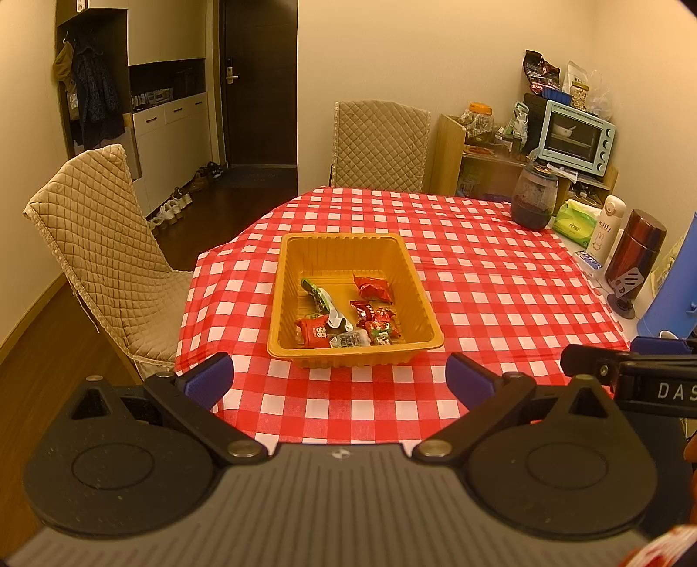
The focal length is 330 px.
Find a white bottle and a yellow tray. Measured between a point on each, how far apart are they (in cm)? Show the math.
White bottle: at (603, 237), depth ≈ 63.5 cm
Yellow tray: at (330, 261), depth ≈ 60.1 cm
Difference in the image plane ≈ 71.1 cm
Depth difference = 63.5 − 60.1 = 3.4 cm
Distance = √(difference in the image plane² + depth difference²) = √(71.1² + 3.4²) = 71.2 cm
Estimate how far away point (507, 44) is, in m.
1.204
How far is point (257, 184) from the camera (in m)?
2.983
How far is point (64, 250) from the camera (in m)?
0.606
